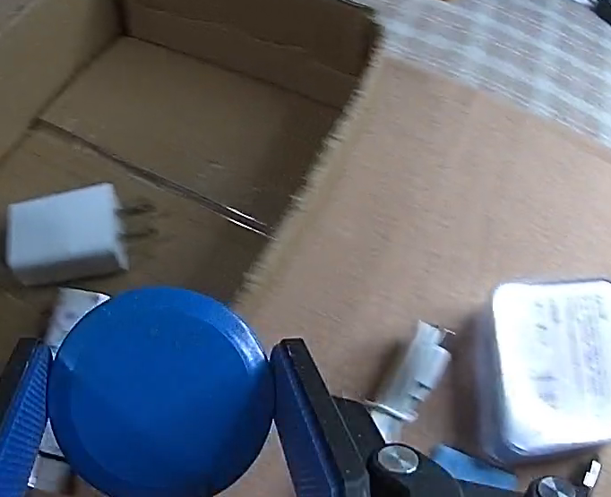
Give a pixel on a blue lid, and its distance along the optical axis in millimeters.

(156, 398), 109 millimeters

